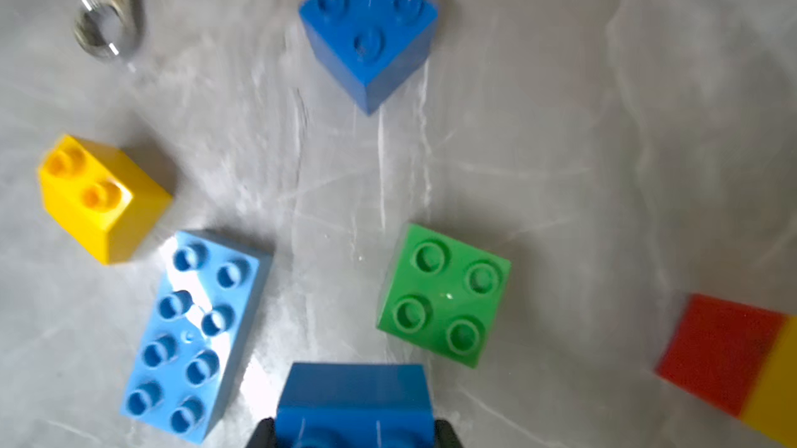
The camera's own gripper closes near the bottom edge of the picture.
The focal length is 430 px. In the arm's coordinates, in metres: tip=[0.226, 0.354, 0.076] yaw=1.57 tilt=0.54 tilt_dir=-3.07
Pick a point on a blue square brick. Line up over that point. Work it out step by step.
Blue square brick: pixel (354, 414)
Going straight down, the gripper lands at: (357, 444)
Error right in the picture ≈ 0.000 m
Error up in the picture ≈ 0.011 m
Picture right, in the arm's axes = (cos(yaw), sin(yaw)) = (cos(1.57), sin(1.57)) = (0.001, 1.000)
Picture up, in the arm's axes = (-sin(yaw), cos(yaw)) = (-1.000, 0.001)
Move = error right × picture right + error up × picture up = 0.000 × (0.001, 1.000) + 0.011 × (-1.000, 0.001) = (-0.011, 0.000) m
New position = tip + move = (0.226, 0.354) + (-0.011, 0.000) = (0.215, 0.354) m
Distance to move = √((-0.011)² + 0.000²) = 0.011 m
Lined up before the move (within 0.02 m)? 0.011 < 0.02, so yes
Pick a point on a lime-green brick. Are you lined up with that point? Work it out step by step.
Lime-green brick: pixel (447, 280)
Going straight down, the gripper lands at: (357, 444)
Error right in the picture ≈ 0.025 m
Error up in the picture ≈ 0.032 m
Picture right, in the arm's axes = (cos(yaw), sin(yaw)) = (cos(1.57), sin(1.57)) = (0.001, 1.000)
Picture up, in the arm's axes = (-sin(yaw), cos(yaw)) = (-1.000, 0.001)
Move = error right × picture right + error up × picture up = 0.025 × (0.001, 1.000) + 0.032 × (-1.000, 0.001) = (-0.032, 0.025) m
New position = tip + move = (0.226, 0.354) + (-0.032, 0.025) = (0.194, 0.379) m
Distance to move = √((-0.032)² + 0.025²) = 0.041 m
Lined up (within 0.02 m)? 0.041 ≥ 0.02, so no
